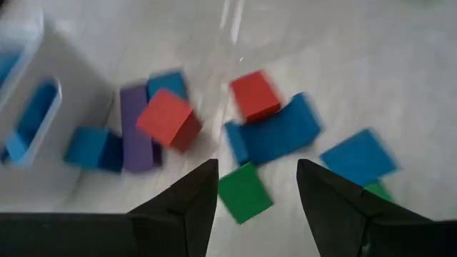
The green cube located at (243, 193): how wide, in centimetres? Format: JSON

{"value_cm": 3}

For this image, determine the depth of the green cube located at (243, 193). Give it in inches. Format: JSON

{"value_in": 6}

